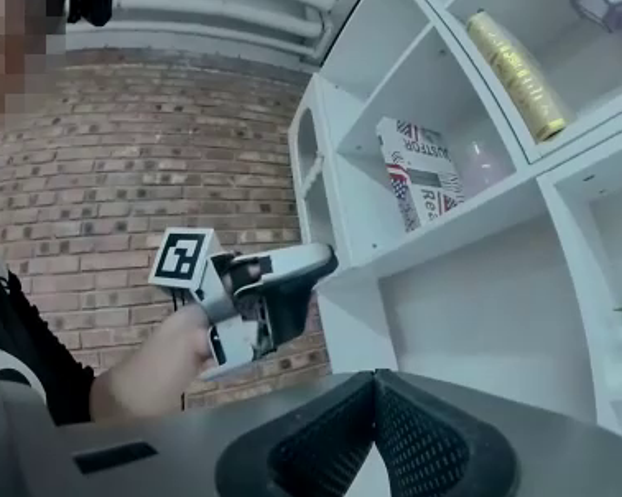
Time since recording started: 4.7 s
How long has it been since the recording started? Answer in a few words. 4.7 seconds
what is distance of the spot located at (417, 171) to the camera Approximately 43.1 centimeters.
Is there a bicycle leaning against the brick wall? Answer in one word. No
At what distance from the camera does the spot at pixel (306, 265) appear? Approximately 25.4 centimeters.
The spot at pixel (430, 259) closer than 170 centimeters to the lens? True or false? True.
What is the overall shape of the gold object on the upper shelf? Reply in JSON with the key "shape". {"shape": "cylinder"}
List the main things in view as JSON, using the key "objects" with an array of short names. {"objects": ["brick wall", "white shelving unit", "gold cylindrical object", "white box with printed lettering", "hand-held gripper with a black-and-white marker", "person's arm", "white pipes", "black gripper fingers"]}
Range to the spot at pixel (152, 346)? Approximately 26.6 centimeters.
